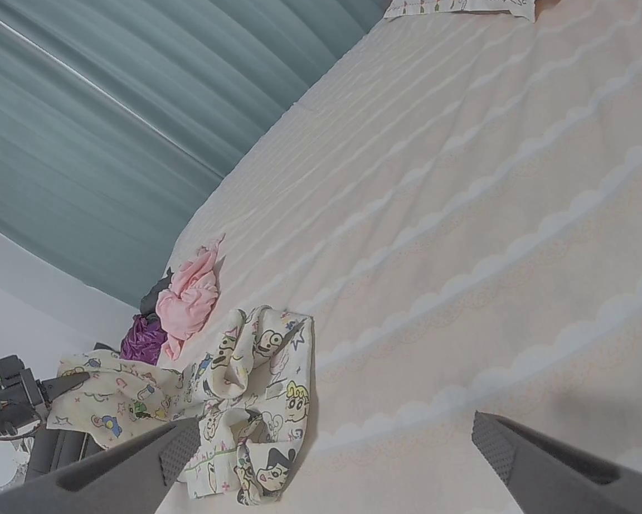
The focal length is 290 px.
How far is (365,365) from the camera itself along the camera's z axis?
8.82 inches

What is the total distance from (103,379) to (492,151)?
535 millimetres

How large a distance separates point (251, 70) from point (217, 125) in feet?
1.170

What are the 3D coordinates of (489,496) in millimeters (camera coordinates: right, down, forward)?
(90, 126, 109)

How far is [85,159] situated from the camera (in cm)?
149.5

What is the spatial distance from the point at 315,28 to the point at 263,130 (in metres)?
0.606

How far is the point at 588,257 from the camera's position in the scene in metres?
0.138

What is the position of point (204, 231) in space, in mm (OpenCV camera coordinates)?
(-451, -101, 1076)

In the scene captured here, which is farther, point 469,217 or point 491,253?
point 469,217

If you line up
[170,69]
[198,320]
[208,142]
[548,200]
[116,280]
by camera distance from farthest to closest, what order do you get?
[116,280] > [208,142] > [170,69] > [198,320] > [548,200]

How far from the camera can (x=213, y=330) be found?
0.499 metres

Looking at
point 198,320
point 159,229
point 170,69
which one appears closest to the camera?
point 198,320

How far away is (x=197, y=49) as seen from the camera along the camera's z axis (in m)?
1.230

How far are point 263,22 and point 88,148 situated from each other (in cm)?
126.4

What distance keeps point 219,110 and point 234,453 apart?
1649 mm

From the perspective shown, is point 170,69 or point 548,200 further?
point 170,69

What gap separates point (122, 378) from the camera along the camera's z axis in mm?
336

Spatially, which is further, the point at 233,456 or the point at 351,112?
the point at 351,112

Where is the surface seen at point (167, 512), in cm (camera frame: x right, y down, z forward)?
(-23.6, 37.8, 30.6)

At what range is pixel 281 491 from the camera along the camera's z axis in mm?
201

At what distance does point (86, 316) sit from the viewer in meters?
2.030

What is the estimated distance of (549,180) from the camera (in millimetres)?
182

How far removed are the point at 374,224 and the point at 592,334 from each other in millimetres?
229
